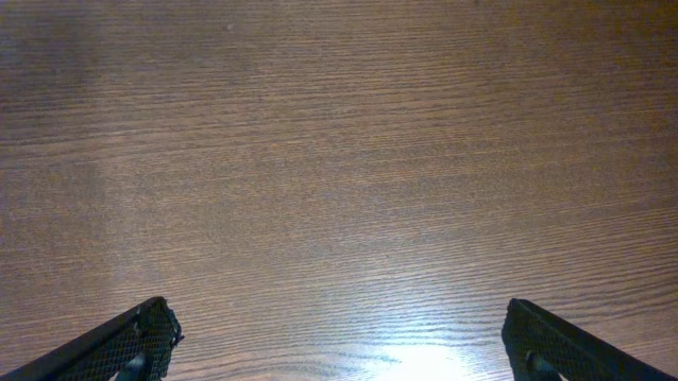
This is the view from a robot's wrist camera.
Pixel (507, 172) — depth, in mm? Roughly 270mm from the viewpoint.
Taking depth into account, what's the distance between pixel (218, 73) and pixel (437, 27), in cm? 16.6cm
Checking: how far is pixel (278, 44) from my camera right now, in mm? Roughly 243mm.
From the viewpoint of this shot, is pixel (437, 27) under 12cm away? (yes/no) no
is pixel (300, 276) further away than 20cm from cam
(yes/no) yes
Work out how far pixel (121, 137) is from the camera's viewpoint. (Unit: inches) 8.9in from the camera.
